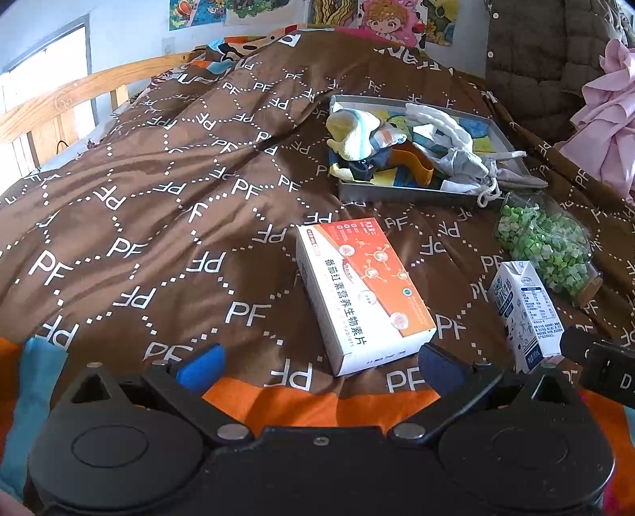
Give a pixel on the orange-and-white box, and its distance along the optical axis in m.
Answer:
[364, 293], 0.229 m

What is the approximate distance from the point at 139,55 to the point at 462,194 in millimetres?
1376

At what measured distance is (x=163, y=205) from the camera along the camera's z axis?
0.963 feet

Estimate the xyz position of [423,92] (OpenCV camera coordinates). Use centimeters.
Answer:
(22.8, -36.4, 55.3)

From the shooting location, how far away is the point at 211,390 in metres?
0.175

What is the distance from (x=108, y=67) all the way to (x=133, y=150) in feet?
4.142

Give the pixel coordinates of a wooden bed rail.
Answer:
[61, 100]

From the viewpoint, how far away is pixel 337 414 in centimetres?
19.3

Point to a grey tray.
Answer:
[414,194]

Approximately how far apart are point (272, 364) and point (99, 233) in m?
0.199

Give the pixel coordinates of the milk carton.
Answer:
[523, 313]

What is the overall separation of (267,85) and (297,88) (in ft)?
0.194

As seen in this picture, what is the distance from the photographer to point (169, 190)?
313 mm

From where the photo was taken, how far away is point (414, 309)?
222 millimetres

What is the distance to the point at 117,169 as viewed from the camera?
0.268 m

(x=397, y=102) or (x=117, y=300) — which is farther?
(x=397, y=102)

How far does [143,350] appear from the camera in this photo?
187mm

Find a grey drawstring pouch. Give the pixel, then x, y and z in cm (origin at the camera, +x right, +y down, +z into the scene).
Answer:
(466, 165), at (21.5, -13.7, 38.3)

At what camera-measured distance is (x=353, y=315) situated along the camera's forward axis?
0.216 m

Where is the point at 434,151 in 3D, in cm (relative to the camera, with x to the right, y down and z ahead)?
(17.8, -16.4, 41.4)

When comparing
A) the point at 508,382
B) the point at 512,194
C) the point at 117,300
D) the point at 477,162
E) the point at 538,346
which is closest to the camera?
the point at 508,382

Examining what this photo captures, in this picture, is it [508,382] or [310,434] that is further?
[508,382]
